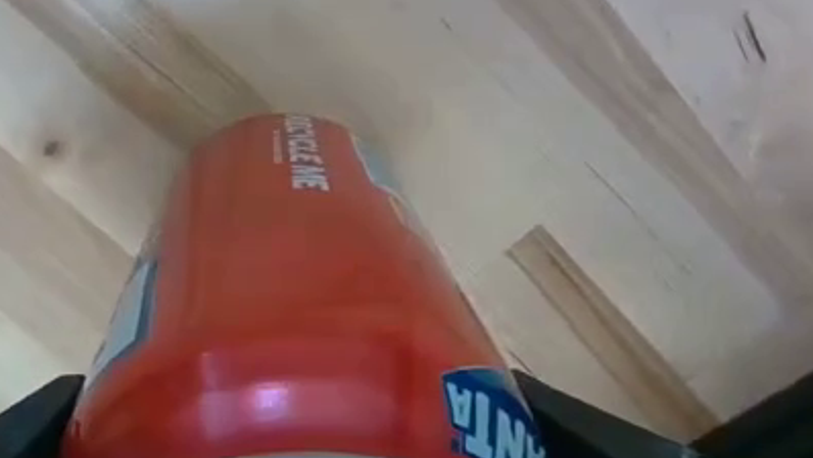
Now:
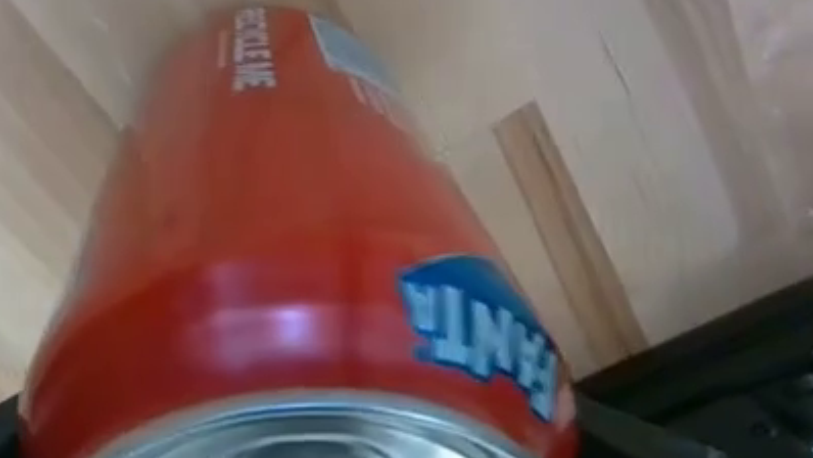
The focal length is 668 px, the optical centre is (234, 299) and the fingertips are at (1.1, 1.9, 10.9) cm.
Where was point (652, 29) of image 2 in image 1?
[634, 150]
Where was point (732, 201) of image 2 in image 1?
[761, 279]
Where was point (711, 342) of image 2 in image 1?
[790, 411]
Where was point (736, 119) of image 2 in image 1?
[740, 210]
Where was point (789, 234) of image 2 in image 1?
out of view
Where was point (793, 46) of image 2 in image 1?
[775, 139]
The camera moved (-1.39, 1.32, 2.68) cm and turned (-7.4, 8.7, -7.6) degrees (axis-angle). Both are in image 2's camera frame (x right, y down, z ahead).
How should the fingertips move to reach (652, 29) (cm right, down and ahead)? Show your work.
Same point in image 1: (634, 150)
Lens distortion: small
Without the rotation = (634, 150) rotated by (7.4, -8.7, 7.6) degrees = (537, 118)
Shift in x = 537 - 652 = -115 px
Pixels from centre = 537 - 234 = 303 px
Depth = (focal length * move right - pixels from centre * move ahead) / shift = (668 * (-1.39) - 303 * 2.68) / (-115) = (-928.52 - 812.04) / (-115) = -1740.56 / (-115) = 15.1 cm
Right of the camera ~ 9.6 cm
Down from the camera ~ -6.2 cm
Offset = (right, down, depth) - fingertips = (9.6, -6.2, 15.1) - (1.1, 1.9, 10.9) = (8.5, -8.1, 4.2) cm
Between the fingers? no
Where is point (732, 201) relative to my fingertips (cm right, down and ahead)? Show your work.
Same point in image 1: (761, 279)
Lens distortion: small
Without the rotation = (761, 279) rotated by (7.4, -8.7, 7.6) degrees = (619, 256)
Shift in x = 619 - 732 = -113 px
Pixels from centre = 619 - 234 = 385 px
Depth = (focal length * move right - pixels from centre * move ahead) / shift = (668 * (-1.39) - 385 * 2.68) / (-113) = (-928.52 - 1031.8) / (-113) = -1960.32 / (-113) = 17.3 cm
Right of the camera ~ 13.1 cm
Down from the camera ~ -2.6 cm
Offset = (right, down, depth) - fingertips = (13.1, -2.6, 17.3) - (1.1, 1.9, 10.9) = (12.0, -4.5, 6.4) cm
Between the fingers? no
